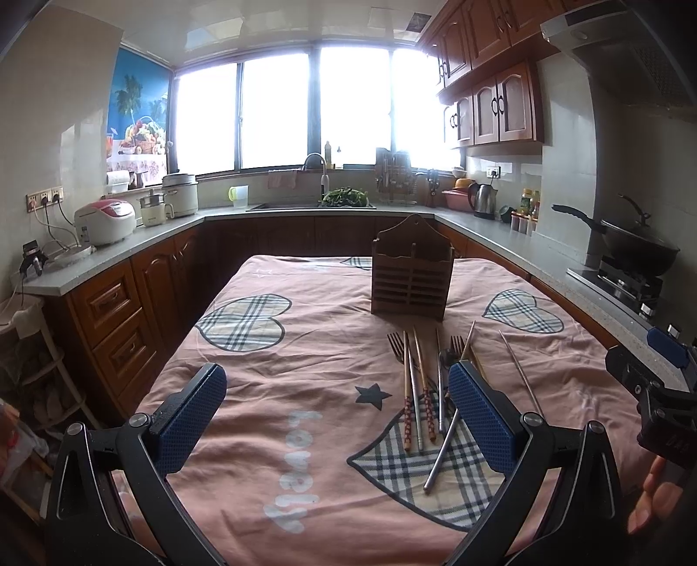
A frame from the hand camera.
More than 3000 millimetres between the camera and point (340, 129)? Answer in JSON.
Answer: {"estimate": false}
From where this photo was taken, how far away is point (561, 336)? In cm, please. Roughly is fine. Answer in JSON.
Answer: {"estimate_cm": 38}
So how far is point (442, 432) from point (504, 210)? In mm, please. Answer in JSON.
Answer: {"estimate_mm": 1588}
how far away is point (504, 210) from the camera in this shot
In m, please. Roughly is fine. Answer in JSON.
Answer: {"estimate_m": 1.38}
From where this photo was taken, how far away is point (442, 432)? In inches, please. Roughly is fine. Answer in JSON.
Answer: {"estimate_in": 10}
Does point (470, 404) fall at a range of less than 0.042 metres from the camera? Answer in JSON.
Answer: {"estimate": false}
